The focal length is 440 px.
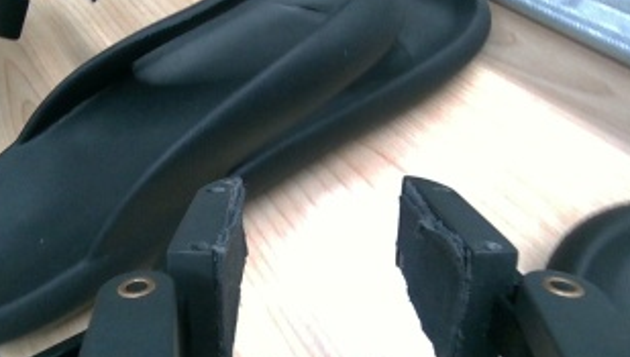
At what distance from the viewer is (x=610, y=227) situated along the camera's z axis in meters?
0.148

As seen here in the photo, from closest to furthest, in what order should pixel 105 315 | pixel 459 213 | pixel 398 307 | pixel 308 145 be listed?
pixel 105 315, pixel 459 213, pixel 398 307, pixel 308 145

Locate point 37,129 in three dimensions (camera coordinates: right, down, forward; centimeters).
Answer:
(-12.6, -2.2, 19.3)

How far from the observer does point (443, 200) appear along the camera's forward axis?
0.297 ft

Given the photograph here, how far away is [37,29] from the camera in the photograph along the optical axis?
0.291 m

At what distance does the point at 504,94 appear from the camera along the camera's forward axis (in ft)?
0.693

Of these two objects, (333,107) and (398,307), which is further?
(333,107)

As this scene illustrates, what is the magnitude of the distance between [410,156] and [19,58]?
25.5cm

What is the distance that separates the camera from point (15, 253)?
16.3 centimetres

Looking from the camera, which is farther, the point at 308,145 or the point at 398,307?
the point at 308,145

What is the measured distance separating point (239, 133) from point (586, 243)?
0.391 ft

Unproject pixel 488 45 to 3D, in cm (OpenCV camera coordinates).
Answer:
(8.7, -6.7, 23.0)

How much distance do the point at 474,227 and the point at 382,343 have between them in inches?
3.50

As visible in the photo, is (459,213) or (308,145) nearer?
(459,213)

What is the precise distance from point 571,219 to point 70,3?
331mm

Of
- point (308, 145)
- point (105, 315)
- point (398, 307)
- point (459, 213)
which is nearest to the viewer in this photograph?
point (105, 315)

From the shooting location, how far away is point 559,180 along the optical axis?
183 millimetres

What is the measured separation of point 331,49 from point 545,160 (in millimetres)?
101

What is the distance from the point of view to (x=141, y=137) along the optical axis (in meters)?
0.186

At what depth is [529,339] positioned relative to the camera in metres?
0.065

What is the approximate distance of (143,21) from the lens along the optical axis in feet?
0.919

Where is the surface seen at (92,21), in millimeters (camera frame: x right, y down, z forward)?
(-148, -105, 287)

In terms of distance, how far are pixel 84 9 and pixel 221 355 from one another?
30.3 centimetres
